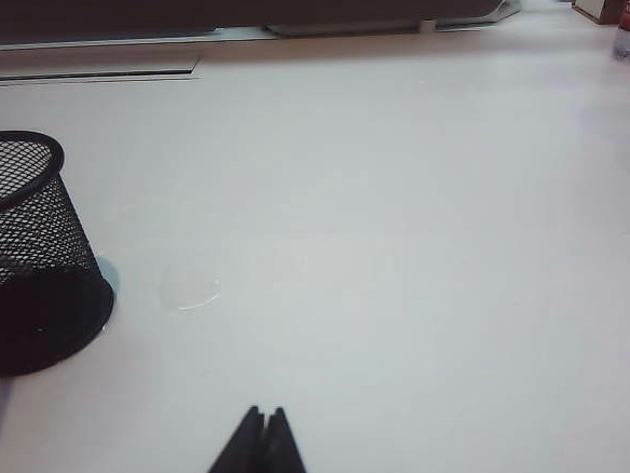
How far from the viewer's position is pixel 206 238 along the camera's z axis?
1.146 feet

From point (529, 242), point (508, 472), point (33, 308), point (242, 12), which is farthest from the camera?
point (242, 12)

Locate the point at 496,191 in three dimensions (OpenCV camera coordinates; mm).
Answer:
(142, -35, 386)

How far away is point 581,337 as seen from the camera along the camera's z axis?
268 millimetres

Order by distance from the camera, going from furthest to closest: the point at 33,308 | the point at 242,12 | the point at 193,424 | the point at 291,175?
the point at 242,12, the point at 291,175, the point at 33,308, the point at 193,424

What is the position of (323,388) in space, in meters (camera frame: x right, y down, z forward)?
(0.004, 0.076, 0.247)

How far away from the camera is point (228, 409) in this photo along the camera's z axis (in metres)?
0.24

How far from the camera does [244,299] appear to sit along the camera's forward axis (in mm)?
298

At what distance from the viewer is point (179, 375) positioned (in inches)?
10.05

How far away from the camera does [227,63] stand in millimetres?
657

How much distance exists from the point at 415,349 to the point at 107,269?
205mm

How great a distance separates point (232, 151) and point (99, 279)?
0.645 ft

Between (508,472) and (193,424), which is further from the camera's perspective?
(193,424)

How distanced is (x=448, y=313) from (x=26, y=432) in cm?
22.5

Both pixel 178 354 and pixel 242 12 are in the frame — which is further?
pixel 242 12

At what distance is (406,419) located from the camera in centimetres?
23.2

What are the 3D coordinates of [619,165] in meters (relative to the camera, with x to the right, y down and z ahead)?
(0.253, -0.059, 0.411)

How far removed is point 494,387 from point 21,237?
0.24 meters

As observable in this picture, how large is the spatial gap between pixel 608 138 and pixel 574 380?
29.5 cm

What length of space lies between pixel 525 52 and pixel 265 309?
0.55m

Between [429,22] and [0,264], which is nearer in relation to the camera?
[0,264]

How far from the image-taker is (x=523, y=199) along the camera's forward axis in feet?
1.24

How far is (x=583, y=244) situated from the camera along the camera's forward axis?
331 millimetres
